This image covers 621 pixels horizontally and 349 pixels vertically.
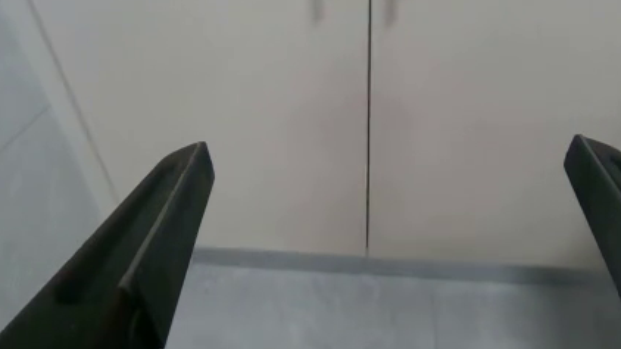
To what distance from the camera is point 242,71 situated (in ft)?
2.067

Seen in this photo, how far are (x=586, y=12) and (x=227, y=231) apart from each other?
0.632 meters

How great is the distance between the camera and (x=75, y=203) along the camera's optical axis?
2.572 feet

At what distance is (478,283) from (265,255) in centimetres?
42.6

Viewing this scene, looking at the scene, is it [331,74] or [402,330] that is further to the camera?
[402,330]

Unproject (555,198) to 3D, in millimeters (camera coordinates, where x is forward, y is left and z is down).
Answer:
(691, -372, 36)

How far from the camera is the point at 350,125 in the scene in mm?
661

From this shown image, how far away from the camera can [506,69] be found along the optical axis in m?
0.568

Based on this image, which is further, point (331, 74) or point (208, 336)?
point (208, 336)

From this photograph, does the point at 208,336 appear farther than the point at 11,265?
Yes

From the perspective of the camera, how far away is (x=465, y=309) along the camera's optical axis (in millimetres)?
876

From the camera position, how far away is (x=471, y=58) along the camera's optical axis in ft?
1.858

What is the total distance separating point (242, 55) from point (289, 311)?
51.0 centimetres

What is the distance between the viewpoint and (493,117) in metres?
0.616

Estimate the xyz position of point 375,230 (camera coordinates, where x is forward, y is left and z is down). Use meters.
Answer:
(0.798, -0.113, 0.094)

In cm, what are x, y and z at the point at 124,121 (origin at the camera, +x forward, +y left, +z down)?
(71.3, 26.3, -7.5)

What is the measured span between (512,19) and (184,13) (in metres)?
0.385

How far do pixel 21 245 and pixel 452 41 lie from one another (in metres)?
0.621

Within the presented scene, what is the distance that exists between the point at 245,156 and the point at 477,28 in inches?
14.66

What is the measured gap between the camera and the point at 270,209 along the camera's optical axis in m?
0.796

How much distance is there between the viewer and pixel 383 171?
70.8 centimetres
